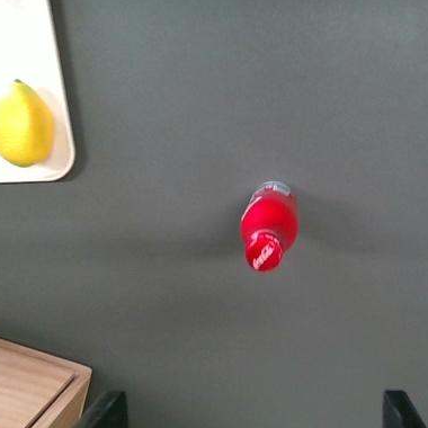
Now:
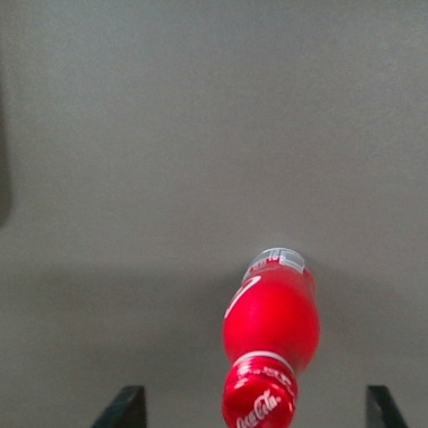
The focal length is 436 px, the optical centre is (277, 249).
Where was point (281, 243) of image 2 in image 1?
[274, 178]
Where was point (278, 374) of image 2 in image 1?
[273, 238]
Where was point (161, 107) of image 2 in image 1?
[187, 85]
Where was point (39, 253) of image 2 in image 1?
[108, 191]
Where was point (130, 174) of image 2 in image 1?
[168, 133]
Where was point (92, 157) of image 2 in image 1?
[141, 122]
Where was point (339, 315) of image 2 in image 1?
[315, 226]
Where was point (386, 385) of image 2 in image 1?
[349, 273]
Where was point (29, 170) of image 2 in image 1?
[98, 133]
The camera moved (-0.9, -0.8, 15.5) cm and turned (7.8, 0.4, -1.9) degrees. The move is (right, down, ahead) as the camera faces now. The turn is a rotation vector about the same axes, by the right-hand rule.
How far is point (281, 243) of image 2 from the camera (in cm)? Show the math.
Same point in image 1: (274, 178)
Lens distortion: small
Corrected for the turn = (274, 178) rotated by (-7.8, -0.4, 1.9) degrees = (272, 238)
Disparity in x = 272 - 281 = -9 px, too small to triangulate
Depth: about 32.2 cm
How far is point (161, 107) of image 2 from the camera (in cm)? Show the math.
Same point in image 1: (187, 85)
Lens distortion: small
Corrected for the turn = (187, 85) rotated by (-7.8, -0.4, 1.9) degrees = (192, 147)
Disparity in y = 147 - 107 = 40 px
Pixels from centre = 147 - 249 = -102 px
Depth = (focal length * move down - pixels from centre * move ahead) / disparity = (436 * (-0.8) - (-102) * 15.5) / 40 = (-348.8 - (-1581)) / 40 = 1232.2 / 40 = 30.8 cm
